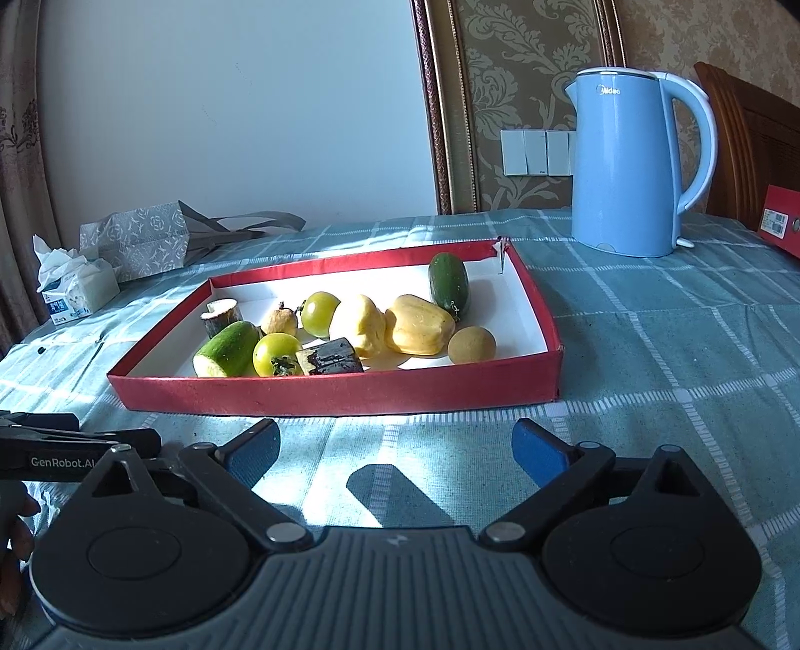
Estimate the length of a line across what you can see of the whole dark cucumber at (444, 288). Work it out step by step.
Physical span ≈ 3.0 cm
Opposite edges: (430, 290), (469, 285)
Apparent span = √((469 - 430)² + (290 - 285)²) = 39 px
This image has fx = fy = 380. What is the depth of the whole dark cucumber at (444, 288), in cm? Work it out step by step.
Depth = focal length · physical span / apparent span = 380 · 3.0 / 39 = 29.2 cm
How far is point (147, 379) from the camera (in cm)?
21.0
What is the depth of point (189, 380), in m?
0.205
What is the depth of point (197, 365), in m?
0.229
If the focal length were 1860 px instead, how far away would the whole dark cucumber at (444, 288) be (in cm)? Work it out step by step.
Depth = focal length · physical span / apparent span = 1860 · 3.0 / 39 = 143.1 cm
